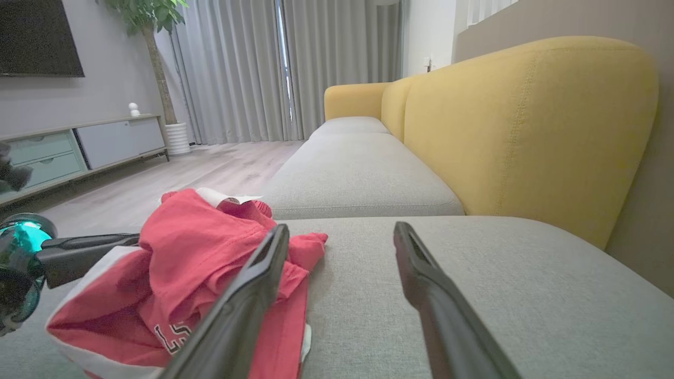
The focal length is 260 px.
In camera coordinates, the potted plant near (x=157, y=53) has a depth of 275.9 cm.
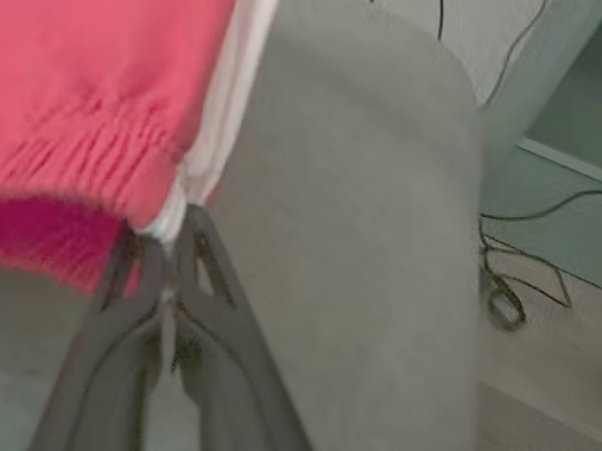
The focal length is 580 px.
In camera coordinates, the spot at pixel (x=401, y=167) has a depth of 31.8 cm.
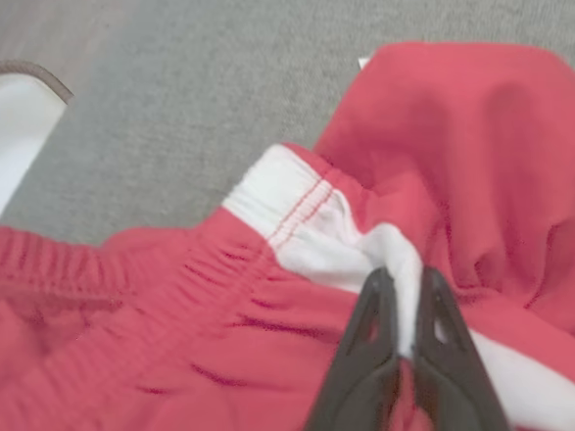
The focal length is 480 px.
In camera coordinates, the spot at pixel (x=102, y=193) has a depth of 18.6 cm.
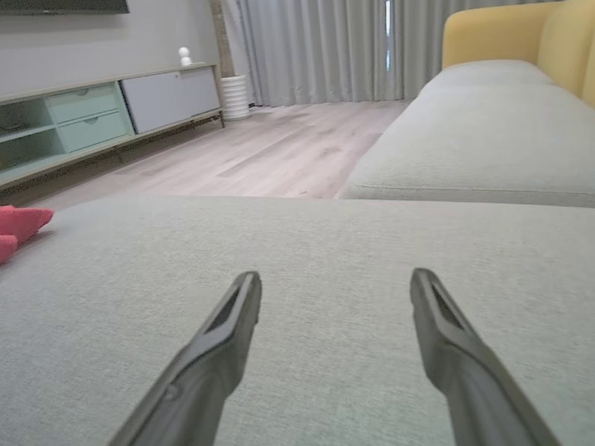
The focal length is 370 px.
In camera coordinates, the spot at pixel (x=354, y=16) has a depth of 345.1 cm.
